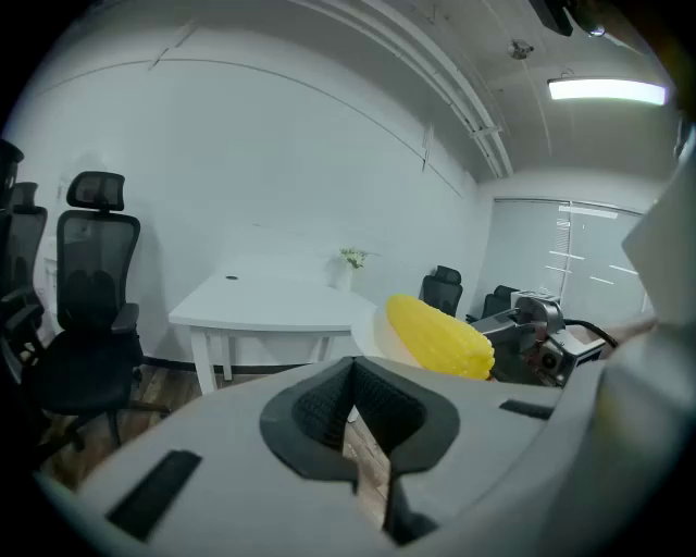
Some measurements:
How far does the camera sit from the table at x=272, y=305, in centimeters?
It's roughly 61.8 centimeters from the lens.

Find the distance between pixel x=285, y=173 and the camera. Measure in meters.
Around 0.903 meters.

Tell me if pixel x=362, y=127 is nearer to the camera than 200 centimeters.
yes

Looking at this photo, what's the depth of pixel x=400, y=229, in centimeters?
I'd estimate 145.5 centimeters.

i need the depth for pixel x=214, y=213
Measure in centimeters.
Close to 76.7 centimeters.

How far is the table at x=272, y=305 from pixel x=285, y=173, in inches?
My estimate is 32.7 inches.

